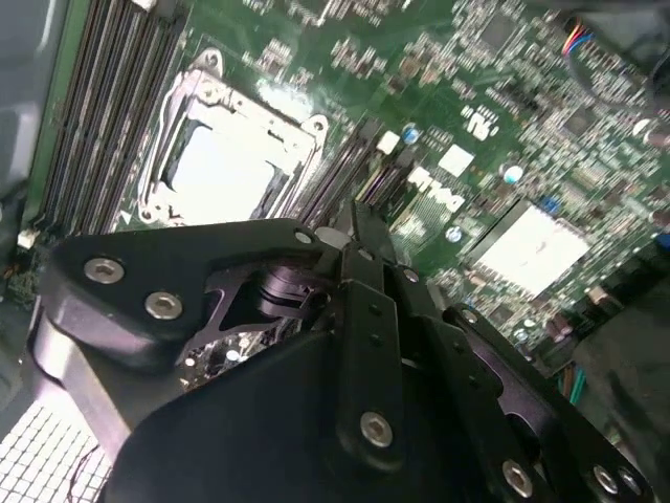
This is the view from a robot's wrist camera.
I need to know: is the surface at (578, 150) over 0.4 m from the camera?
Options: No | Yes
No

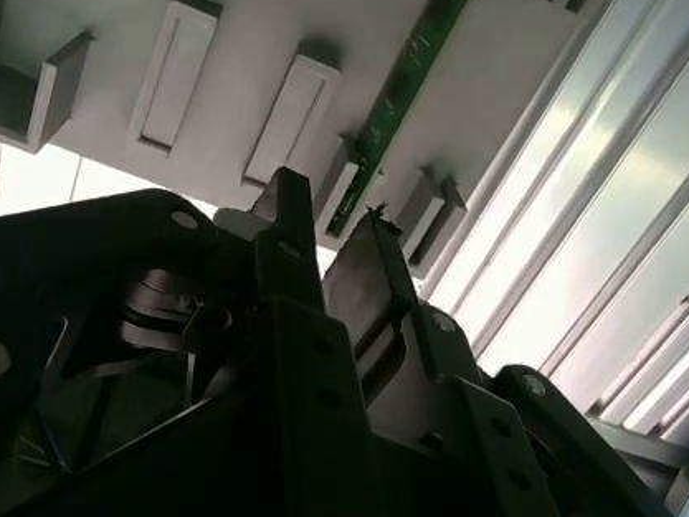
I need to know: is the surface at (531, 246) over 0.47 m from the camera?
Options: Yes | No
No

